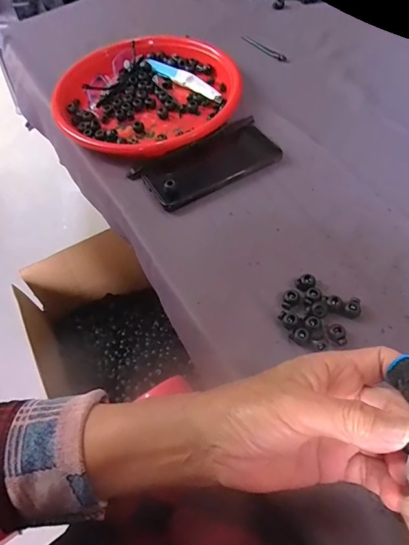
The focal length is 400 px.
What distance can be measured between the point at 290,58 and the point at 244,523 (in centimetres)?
62.4

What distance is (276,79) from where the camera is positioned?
602 mm

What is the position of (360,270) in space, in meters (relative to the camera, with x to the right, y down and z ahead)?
(0.157, -0.002, 0.406)

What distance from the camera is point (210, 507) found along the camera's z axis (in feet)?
1.062

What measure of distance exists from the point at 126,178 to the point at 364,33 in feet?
1.580

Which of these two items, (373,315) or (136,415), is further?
(373,315)

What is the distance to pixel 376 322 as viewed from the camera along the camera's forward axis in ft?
1.229

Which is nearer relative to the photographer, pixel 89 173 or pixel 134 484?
pixel 134 484

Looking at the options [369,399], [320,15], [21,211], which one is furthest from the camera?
[21,211]

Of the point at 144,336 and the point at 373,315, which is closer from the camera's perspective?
the point at 373,315

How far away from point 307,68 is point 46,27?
488 mm

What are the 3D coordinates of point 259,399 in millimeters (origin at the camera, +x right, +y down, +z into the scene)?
(30, 69, 217)

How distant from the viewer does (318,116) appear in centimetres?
56.0

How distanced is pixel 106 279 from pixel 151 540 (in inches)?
23.11

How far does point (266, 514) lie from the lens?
12.72 inches

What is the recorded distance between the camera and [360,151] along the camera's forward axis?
0.514 metres

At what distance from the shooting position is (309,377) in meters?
0.233

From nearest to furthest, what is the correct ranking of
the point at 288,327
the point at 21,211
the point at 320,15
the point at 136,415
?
the point at 136,415 < the point at 288,327 < the point at 320,15 < the point at 21,211

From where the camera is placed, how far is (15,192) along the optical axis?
1477 mm

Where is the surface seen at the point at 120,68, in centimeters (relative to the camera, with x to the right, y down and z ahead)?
(-13.0, -31.4, 62.2)

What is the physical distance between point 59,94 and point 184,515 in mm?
546

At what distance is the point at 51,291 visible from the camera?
2.603 ft

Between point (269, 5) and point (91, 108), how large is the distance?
1.322 feet
